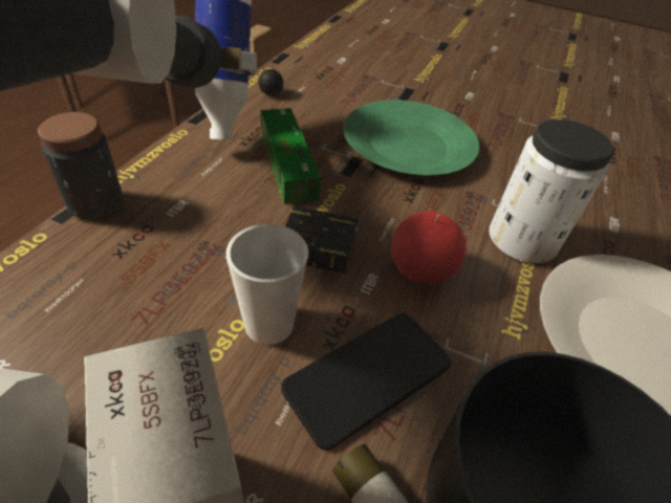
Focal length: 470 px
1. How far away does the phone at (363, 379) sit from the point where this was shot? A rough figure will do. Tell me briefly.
0.43 m, roughly.
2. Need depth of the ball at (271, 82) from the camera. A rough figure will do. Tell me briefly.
0.76 m.
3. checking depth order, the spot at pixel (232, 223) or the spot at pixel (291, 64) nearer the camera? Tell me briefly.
The spot at pixel (232, 223) is closer to the camera.
